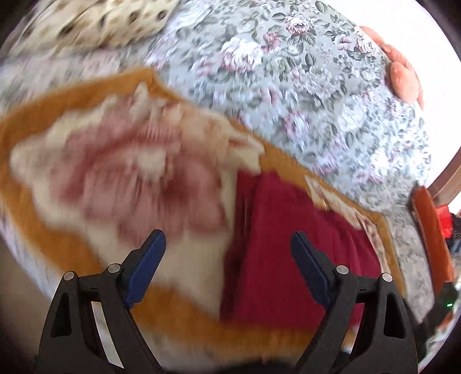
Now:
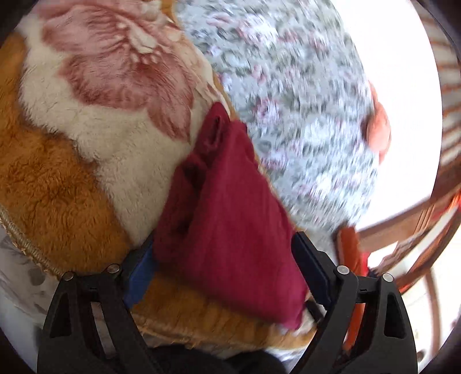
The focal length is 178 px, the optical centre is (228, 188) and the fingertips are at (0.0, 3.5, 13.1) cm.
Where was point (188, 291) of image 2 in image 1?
[253, 331]
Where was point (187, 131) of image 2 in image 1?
[223, 219]
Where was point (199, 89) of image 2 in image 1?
[222, 156]
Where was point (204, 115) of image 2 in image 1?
[235, 185]
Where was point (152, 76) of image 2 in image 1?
[177, 193]
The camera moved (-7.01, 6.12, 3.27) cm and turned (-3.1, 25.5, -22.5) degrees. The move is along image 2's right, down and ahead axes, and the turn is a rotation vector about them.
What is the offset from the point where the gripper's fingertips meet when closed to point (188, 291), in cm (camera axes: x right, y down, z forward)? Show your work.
Match in image 1: (253, 331)
Lens distortion: significant, but it mostly cancels in the depth
With the camera's turn undone = (253, 331) rotated by (3.1, -25.5, 22.5) degrees = (114, 313)
Parallax in x = 114 - 188 = -74 px
Pixels from centre = 114 - 228 = -114 px
Depth = (focal length * move right - pixels from centre * move ahead) / parallax = (178 * (-7.01) - (-114) * 3.27) / (-74) = (-1247.78 - (-372.78)) / (-74) = -875 / (-74) = 11.8 cm
Right of the camera: about -3.1 cm
Down from the camera: about 8.0 cm
From the fingertips = (right, down, depth) - fingertips = (-3.1, 8.0, 11.8) - (0.0, 3.5, 13.1) = (-3.1, 4.5, -1.3) cm
Is that point where the fingertips would close? no
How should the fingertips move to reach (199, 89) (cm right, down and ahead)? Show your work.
Match in image 1: (222, 156)
Lens distortion: too large to triangulate
Depth by eye: about 24.8 cm
Right of the camera: about -4.6 cm
Down from the camera: about -15.7 cm
From the fingertips = (right, down, depth) - fingertips = (-4.6, -15.7, 24.8) - (0.0, 3.5, 13.1) = (-4.6, -19.2, 11.7) cm
Is that point where the fingertips would close? no
